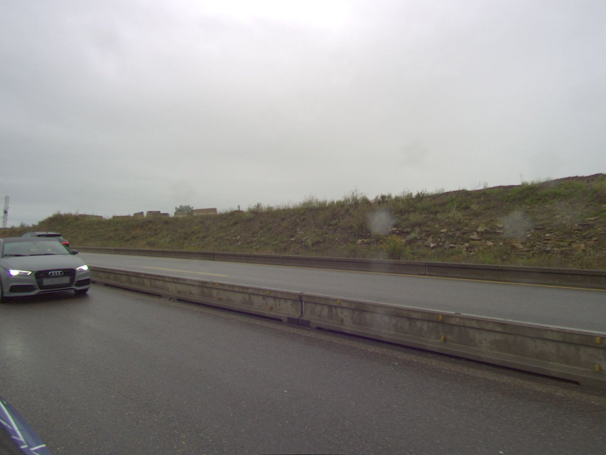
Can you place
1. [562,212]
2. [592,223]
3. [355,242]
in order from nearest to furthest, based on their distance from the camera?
[592,223]
[562,212]
[355,242]

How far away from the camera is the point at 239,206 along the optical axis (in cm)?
3645

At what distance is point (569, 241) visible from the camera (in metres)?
16.2

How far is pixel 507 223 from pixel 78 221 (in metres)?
55.8

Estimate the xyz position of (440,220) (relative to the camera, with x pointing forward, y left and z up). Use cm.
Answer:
(2168, -792, 41)

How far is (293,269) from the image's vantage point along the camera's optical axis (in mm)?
15778

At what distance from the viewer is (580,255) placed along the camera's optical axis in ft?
49.0

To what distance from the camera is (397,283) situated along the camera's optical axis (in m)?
10.7

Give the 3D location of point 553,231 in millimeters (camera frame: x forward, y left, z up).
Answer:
(17208, -11508, -172)

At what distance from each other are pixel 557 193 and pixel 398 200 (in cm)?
949

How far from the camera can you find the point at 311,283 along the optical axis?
10.7 metres

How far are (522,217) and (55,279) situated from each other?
19470 millimetres

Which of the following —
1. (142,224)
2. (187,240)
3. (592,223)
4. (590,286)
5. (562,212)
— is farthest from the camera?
(142,224)

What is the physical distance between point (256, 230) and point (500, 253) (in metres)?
19.4

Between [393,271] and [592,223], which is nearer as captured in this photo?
[393,271]

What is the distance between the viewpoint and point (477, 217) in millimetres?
20519

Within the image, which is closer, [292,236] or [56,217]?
[292,236]

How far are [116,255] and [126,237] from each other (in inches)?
586

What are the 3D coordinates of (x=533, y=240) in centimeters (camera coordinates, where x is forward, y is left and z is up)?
(1721, -1056, -59)

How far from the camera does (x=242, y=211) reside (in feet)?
128

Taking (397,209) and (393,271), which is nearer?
(393,271)

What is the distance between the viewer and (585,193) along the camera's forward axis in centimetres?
1875

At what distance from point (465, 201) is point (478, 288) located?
14292 millimetres
